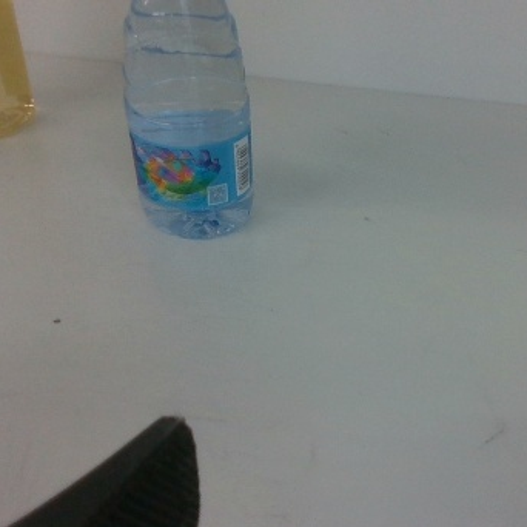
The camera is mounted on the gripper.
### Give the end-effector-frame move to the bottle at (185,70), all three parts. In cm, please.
left: 10.0 centimeters, up: 4.6 centimeters, forward: 26.6 centimeters

